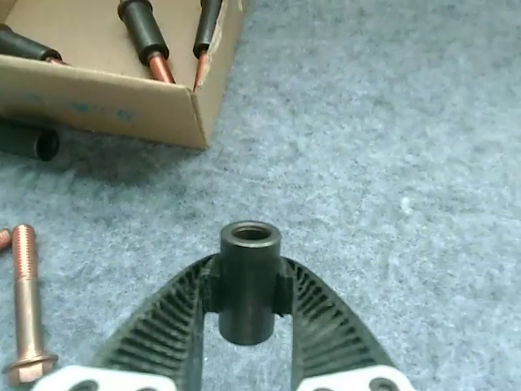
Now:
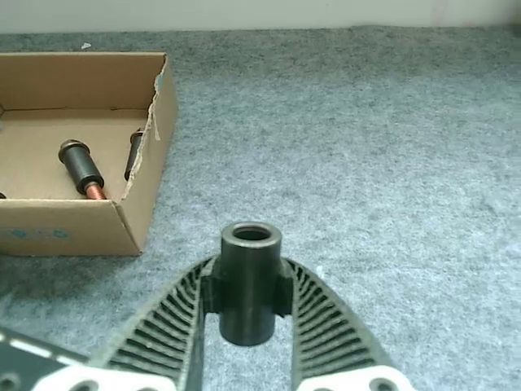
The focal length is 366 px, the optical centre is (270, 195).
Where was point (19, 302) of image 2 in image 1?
[81, 180]
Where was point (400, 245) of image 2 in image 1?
[503, 189]
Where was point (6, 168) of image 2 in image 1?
[58, 18]
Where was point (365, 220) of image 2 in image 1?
[468, 151]
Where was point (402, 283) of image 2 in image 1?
[496, 234]
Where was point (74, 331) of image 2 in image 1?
[138, 220]
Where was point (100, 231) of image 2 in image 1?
[168, 120]
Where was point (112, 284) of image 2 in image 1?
[177, 178]
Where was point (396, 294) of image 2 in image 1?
[486, 245]
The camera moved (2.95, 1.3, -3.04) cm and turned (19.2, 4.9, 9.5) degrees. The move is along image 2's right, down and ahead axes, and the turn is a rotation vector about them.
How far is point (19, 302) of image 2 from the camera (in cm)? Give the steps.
Same point in image 1: (81, 180)
Lens distortion: small
Without the rotation = (81, 180) rotated by (-19.2, -4.9, -9.5) degrees = (37, 347)
Shift in y = 347 - 302 = 45 px
Pixels from centre = 347 - 195 = 152 px
Depth = (focal length * move down - pixels from centre * move ahead) / shift = (366 * 1.3 - 152 * (-3.04)) / 45 = (475.8 - (-462.08)) / 45 = 937.88 / 45 = 20.8 cm
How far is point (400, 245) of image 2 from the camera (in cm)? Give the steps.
Same point in image 1: (503, 189)
Lens distortion: small
Without the rotation = (503, 189) rotated by (-19.2, -4.9, -9.5) degrees = (474, 276)
Shift in x = 474 - 400 = 74 px
Pixels from centre = 474 - 270 = 204 px
Depth = (focal length * move right - pixels from centre * move ahead) / shift = (366 * 2.95 - 204 * (-3.04)) / 74 = (1079.7 - (-620.16)) / 74 = 1699.86 / 74 = 23.0 cm
